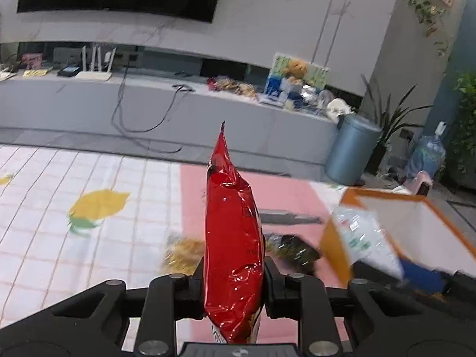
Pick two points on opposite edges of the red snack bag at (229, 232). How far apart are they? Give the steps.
Physical size ≈ 2.2 cm
Edges: (205, 232), (261, 233)
Apparent size = sqrt((261 - 205)^2 + (233 - 232)^2) = 56 px
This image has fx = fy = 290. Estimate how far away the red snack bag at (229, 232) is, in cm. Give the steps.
Distance from the camera = focal length * physical size / apparent size = 290 * 2.2 / 56 = 11.4 cm
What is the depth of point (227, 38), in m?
1.52
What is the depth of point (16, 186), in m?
0.39
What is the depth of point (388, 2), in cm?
148.9
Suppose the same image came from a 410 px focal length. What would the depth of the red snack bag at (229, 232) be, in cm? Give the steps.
Distance from the camera = focal length * physical size / apparent size = 410 * 2.2 / 56 = 16.1 cm
